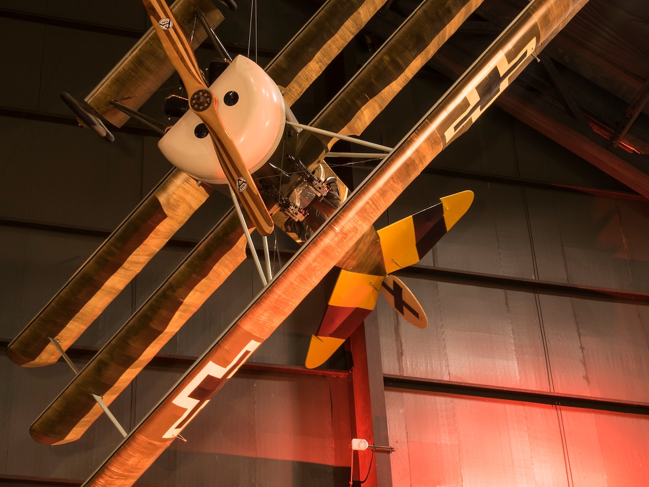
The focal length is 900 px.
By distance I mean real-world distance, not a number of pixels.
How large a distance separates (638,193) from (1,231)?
7.30 m

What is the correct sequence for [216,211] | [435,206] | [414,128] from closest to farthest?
1. [414,128]
2. [435,206]
3. [216,211]

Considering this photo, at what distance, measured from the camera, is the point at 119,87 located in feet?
20.2

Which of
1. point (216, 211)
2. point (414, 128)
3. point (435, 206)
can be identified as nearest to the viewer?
point (414, 128)

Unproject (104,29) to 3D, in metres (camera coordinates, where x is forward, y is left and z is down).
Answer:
(9.98, 2.49, -2.42)

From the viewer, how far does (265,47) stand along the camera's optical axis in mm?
10565

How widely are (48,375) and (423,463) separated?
12.1 feet

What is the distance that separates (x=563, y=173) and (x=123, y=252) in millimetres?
6281

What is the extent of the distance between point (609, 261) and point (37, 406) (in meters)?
6.47

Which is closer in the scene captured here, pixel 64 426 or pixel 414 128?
pixel 414 128

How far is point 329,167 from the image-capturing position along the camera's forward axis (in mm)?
5960

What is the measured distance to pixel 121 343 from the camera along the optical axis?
6.44 m

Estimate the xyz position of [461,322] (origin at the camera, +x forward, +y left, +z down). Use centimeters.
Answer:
(964, -146, 83)

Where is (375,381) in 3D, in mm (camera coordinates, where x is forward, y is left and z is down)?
(8920, -498, 1352)

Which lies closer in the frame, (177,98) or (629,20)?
(177,98)

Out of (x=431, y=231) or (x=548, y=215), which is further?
(x=548, y=215)

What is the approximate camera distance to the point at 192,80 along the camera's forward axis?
4.77 meters

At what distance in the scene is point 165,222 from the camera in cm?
638

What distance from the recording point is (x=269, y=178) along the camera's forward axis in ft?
18.5

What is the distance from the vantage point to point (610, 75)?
10.7 meters

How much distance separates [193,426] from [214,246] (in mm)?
2795

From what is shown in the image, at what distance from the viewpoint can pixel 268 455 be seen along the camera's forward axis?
8660 mm

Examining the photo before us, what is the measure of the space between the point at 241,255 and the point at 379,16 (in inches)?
207
